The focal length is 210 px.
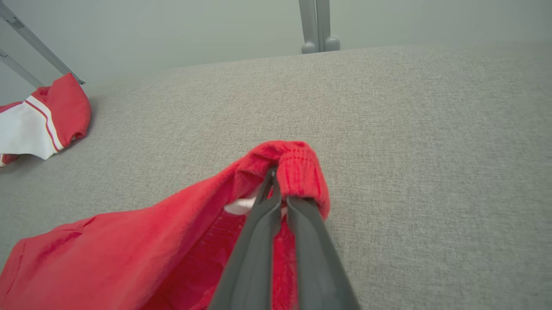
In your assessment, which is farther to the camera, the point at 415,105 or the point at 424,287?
the point at 415,105

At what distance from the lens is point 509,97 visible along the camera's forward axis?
176mm

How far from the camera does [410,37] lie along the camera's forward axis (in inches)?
19.74

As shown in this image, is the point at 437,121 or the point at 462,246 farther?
the point at 437,121

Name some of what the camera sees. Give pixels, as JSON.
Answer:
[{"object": "red cloth", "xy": [108, 254]}]

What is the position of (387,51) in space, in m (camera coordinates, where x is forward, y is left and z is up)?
(0.251, -0.133, 0.145)

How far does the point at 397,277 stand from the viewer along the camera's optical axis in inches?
4.90

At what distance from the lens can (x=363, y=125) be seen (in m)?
0.191

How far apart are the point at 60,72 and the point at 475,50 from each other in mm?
1194

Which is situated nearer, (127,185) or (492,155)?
(492,155)

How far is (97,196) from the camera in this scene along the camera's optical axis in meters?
0.218

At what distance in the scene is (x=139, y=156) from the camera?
0.234m

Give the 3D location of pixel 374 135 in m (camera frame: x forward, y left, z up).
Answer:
(0.182, -0.085, 0.031)

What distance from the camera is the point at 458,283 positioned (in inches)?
4.60

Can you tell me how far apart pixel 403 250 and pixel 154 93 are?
360 mm

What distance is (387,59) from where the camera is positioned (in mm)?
242

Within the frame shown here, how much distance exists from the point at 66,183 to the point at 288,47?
564 mm

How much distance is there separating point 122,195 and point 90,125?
179 mm
